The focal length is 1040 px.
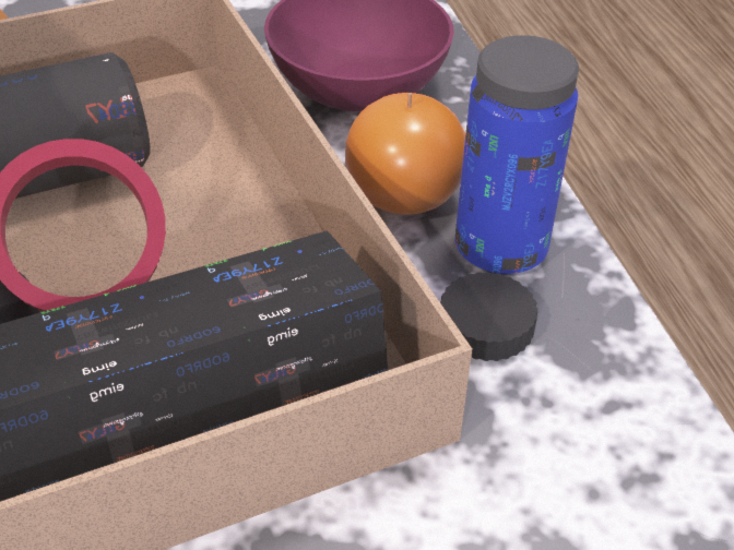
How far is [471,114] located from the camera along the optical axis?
1.946 feet

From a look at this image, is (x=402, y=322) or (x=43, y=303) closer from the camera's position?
(x=43, y=303)

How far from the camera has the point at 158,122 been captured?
0.761m

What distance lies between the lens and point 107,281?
25.31 inches

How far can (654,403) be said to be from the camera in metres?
0.586

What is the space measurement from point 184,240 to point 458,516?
0.856 ft

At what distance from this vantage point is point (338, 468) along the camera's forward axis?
0.532m

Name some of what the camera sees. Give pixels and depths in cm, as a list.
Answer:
- cap (492,314): 61.0 cm
- jar (515,152): 58.4 cm

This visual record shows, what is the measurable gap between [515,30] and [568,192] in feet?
6.487

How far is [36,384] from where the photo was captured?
1.562 ft

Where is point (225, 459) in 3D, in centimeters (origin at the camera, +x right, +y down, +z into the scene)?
(-6.6, 8.7, 48.6)

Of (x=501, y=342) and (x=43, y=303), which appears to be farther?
(x=501, y=342)

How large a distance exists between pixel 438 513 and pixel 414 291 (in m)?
0.116

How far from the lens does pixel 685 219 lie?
2094mm

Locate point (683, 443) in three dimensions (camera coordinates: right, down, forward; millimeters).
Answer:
(172, 92, 566)

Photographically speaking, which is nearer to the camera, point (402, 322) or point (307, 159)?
point (402, 322)

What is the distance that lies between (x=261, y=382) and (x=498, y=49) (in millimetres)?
230

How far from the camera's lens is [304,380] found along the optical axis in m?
0.526
